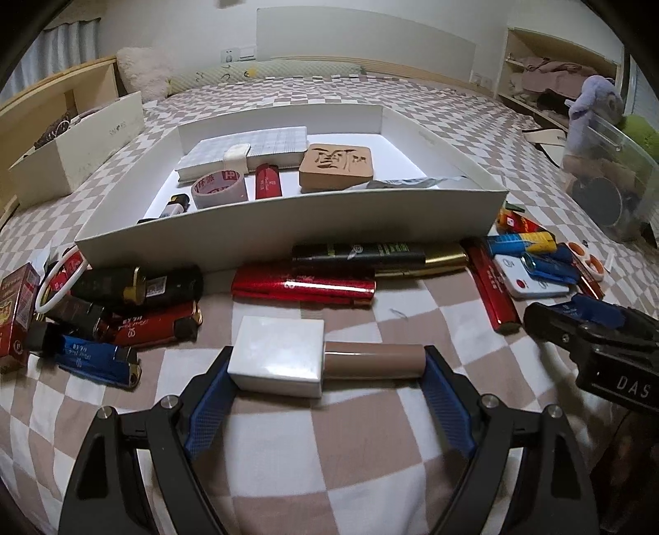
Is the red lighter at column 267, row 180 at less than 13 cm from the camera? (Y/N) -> N
